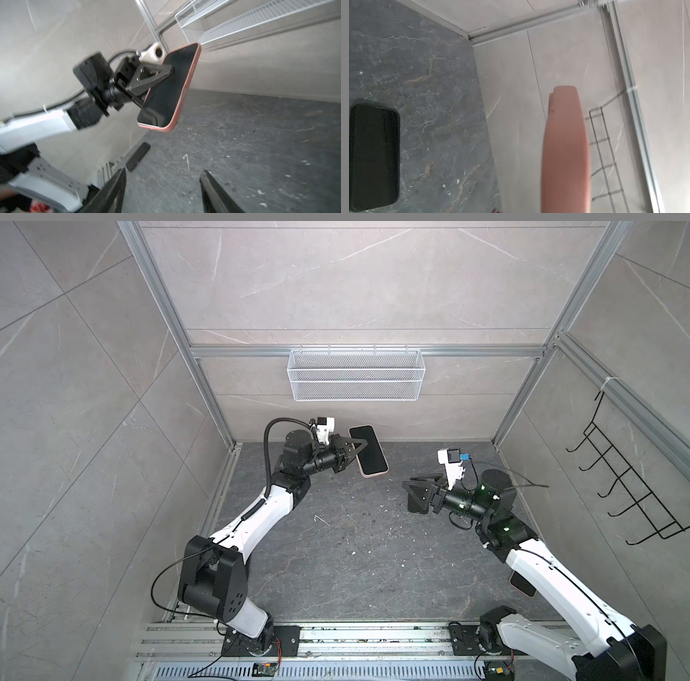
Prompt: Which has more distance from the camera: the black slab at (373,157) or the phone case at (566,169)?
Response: black slab

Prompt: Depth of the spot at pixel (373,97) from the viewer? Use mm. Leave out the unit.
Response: 441

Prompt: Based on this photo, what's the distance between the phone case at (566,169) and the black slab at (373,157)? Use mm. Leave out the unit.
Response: 428

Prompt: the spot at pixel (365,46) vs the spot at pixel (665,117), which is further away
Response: spot at pixel (665,117)

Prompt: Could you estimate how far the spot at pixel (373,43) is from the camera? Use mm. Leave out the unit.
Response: 466

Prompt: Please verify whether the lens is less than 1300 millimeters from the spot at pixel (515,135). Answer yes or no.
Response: yes

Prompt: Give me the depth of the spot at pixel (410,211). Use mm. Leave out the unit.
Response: 452

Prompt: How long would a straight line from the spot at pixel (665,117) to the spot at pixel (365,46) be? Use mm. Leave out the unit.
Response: 731

